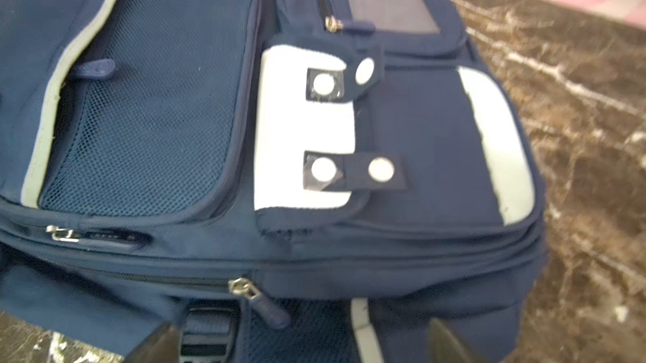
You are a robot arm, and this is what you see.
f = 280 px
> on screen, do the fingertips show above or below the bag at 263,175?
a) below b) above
a
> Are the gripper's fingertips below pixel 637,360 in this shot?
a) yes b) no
b
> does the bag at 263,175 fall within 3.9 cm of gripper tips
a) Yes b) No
b
